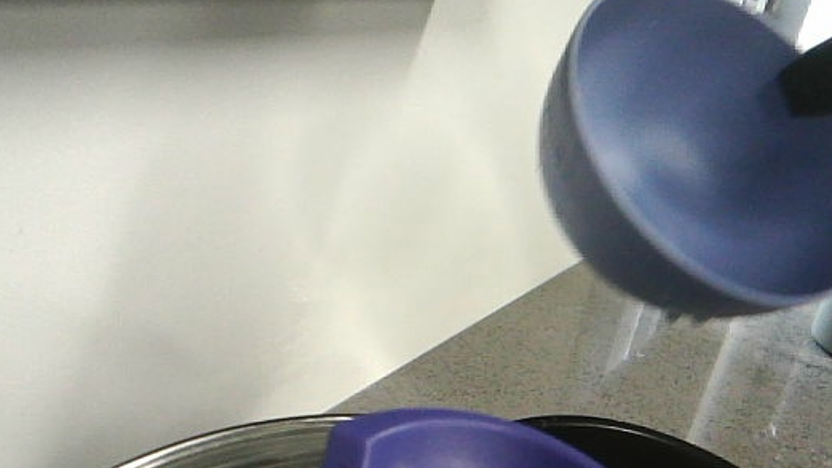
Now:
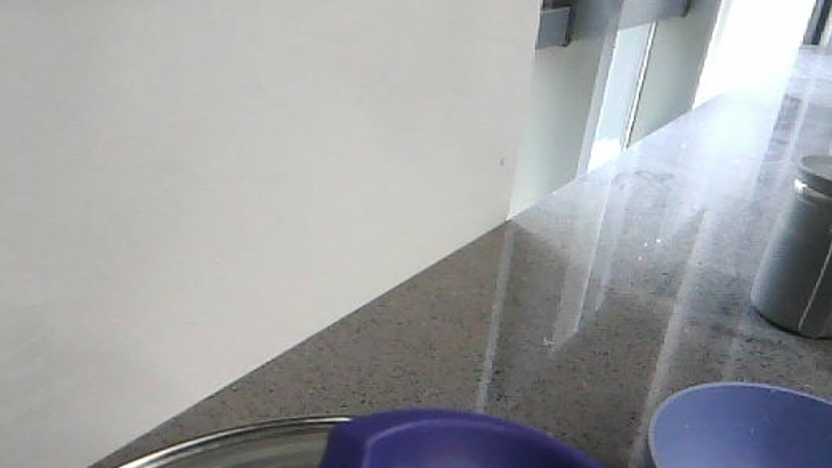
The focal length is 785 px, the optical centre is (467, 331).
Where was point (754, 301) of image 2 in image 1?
[814, 333]
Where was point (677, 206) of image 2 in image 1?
hidden
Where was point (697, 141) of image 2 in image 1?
hidden
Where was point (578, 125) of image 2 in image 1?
hidden
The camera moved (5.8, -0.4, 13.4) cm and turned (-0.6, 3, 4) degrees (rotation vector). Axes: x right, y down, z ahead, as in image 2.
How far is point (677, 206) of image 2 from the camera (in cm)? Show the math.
Same point in image 1: hidden, so can't triangulate
Depth by eye ≈ 83.7 cm
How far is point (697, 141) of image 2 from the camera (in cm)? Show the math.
Same point in image 1: hidden, so can't triangulate
Depth by eye ≈ 107.8 cm
